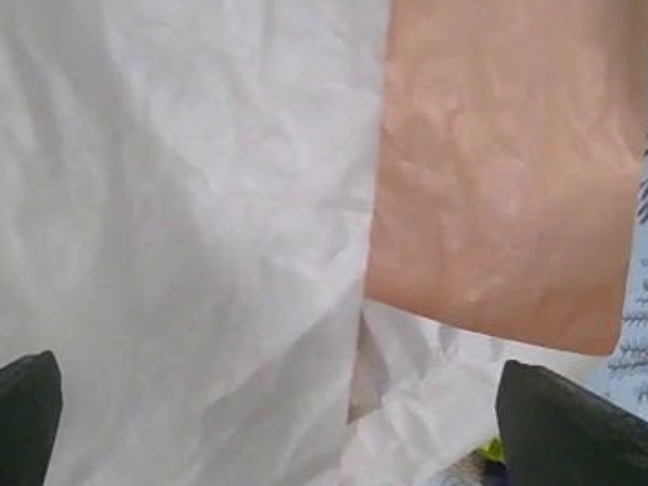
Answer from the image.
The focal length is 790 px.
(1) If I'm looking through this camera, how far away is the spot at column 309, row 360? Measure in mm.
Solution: 216 mm
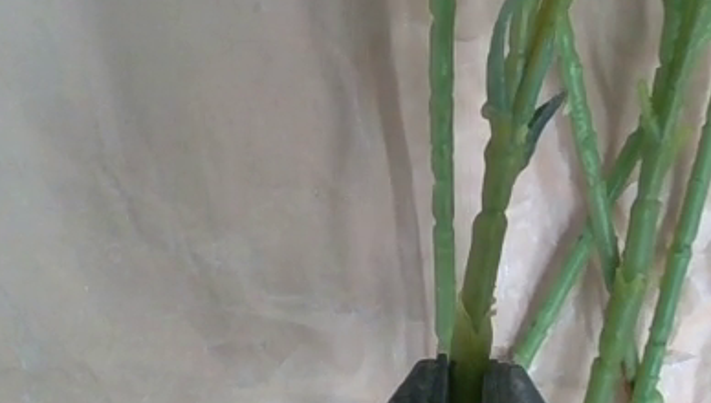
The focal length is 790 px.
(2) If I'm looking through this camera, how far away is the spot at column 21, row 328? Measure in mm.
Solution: 185 mm
